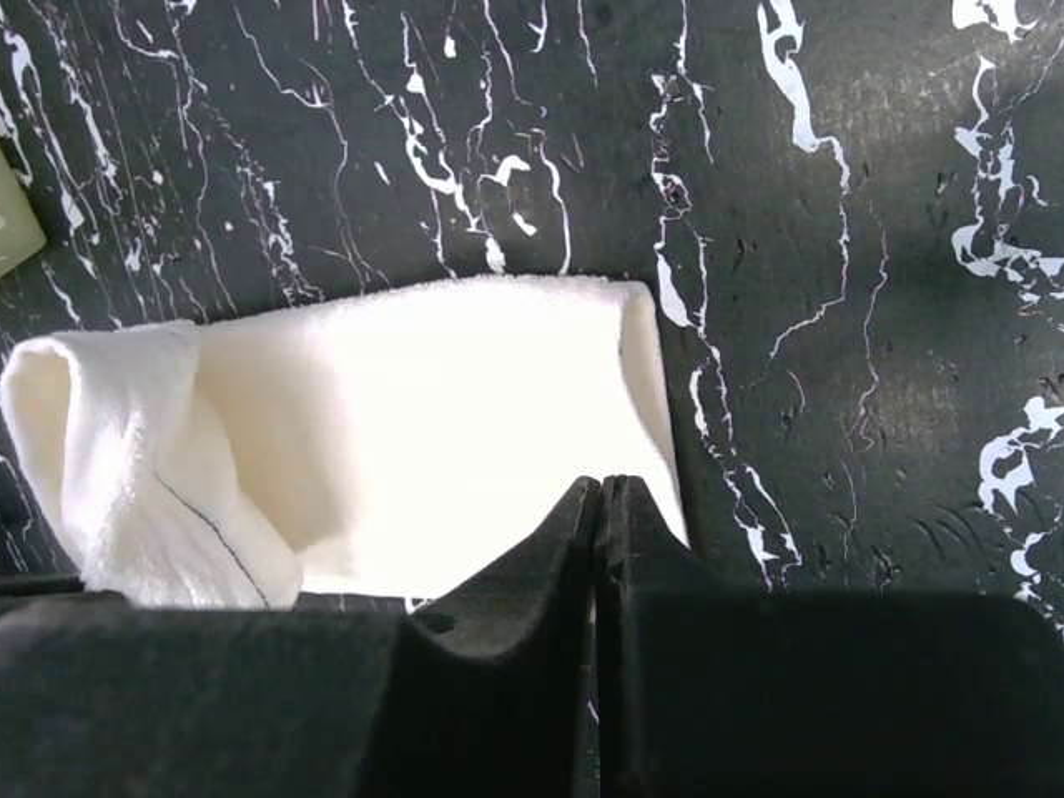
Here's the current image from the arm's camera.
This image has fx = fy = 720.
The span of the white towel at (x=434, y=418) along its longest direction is 0.214 meters.
